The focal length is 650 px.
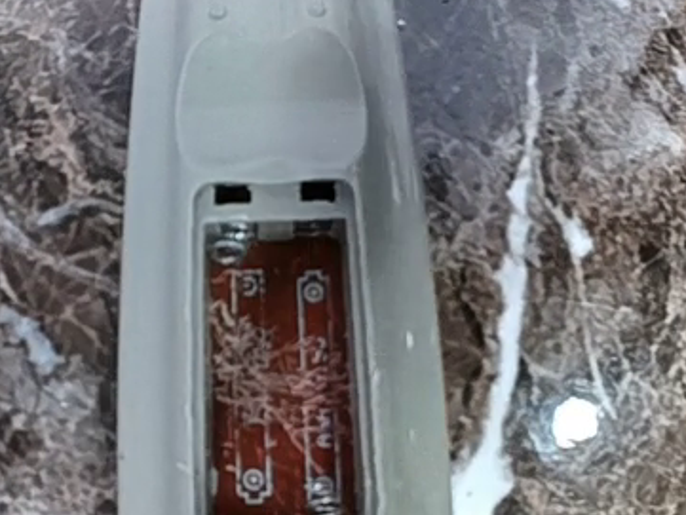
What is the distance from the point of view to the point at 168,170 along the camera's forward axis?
98mm

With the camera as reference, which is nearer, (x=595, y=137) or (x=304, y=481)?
(x=304, y=481)

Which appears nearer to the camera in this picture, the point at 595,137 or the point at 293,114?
the point at 293,114

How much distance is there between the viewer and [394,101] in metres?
0.11

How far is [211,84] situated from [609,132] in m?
0.09

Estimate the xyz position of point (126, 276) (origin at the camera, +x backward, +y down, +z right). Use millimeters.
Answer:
(-95, 3, -33)

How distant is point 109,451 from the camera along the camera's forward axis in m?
0.10

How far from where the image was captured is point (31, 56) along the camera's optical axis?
12.0 centimetres

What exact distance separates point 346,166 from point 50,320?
0.189 ft

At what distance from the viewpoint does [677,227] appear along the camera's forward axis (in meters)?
0.14

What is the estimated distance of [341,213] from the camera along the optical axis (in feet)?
0.32

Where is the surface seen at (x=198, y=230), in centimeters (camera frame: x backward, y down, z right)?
(-9.5, -0.4, -2.1)

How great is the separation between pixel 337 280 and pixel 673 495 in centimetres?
8.6

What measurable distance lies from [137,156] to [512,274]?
74 mm

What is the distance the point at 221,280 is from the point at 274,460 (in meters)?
0.03

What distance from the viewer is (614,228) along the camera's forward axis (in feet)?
0.44

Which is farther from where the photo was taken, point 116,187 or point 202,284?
point 116,187

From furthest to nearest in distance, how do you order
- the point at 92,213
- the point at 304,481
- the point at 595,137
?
the point at 595,137 → the point at 92,213 → the point at 304,481

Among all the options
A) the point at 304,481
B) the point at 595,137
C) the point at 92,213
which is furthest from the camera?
the point at 595,137

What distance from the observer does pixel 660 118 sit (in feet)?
0.49

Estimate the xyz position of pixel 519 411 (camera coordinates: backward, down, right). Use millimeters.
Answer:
(-118, 29, 34)

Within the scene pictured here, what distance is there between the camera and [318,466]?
3.55 inches

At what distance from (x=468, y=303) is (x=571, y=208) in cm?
3.3
